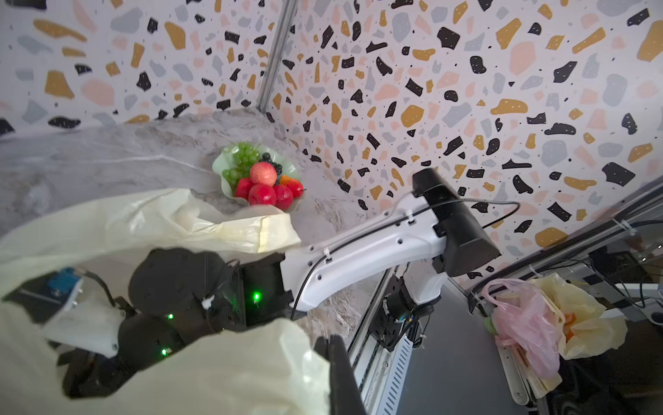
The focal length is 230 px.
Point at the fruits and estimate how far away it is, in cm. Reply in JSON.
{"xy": [263, 173], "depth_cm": 51.9}
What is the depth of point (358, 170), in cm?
84.6
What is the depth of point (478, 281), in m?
0.784
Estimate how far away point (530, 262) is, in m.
0.673
